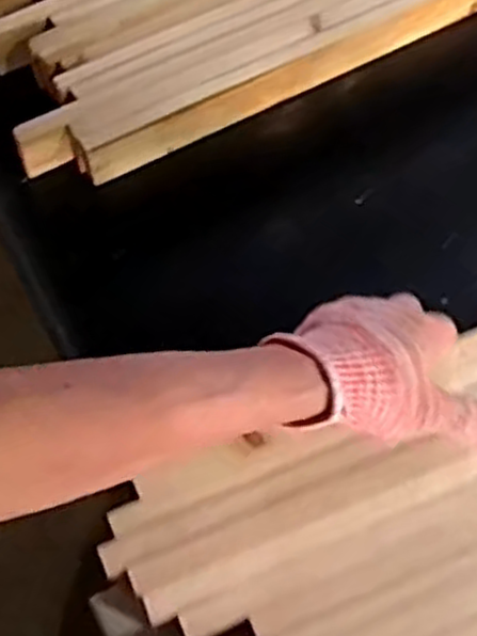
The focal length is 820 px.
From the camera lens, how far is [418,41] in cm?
79.9

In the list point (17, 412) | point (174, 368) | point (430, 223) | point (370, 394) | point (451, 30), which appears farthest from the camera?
point (451, 30)

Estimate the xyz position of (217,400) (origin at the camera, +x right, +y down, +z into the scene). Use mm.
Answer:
(-12, 45, 447)

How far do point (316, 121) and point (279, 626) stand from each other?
45.0 centimetres

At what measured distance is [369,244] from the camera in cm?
69.3

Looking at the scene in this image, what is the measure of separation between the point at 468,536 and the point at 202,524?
0.170 m

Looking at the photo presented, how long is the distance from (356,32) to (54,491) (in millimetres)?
534

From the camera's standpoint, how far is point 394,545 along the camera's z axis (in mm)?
526

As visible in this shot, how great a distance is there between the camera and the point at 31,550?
1.312 metres

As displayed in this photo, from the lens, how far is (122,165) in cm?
72.1

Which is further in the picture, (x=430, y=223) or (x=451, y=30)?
(x=451, y=30)

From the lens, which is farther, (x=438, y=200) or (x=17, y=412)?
(x=438, y=200)

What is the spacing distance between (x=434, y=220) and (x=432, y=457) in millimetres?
245

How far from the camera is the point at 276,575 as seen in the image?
0.518 metres

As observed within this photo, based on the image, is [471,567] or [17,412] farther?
[471,567]

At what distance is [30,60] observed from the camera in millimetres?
766

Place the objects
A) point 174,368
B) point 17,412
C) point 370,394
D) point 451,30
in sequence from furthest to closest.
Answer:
1. point 451,30
2. point 370,394
3. point 174,368
4. point 17,412

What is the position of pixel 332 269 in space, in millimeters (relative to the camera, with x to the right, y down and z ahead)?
(77, -40, 678)

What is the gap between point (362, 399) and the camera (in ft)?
1.599

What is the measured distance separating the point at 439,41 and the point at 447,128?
0.350ft

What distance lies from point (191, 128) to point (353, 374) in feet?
1.116

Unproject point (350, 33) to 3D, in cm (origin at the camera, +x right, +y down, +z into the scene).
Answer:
(10.4, -26.4, 75.7)

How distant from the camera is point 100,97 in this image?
0.709 metres
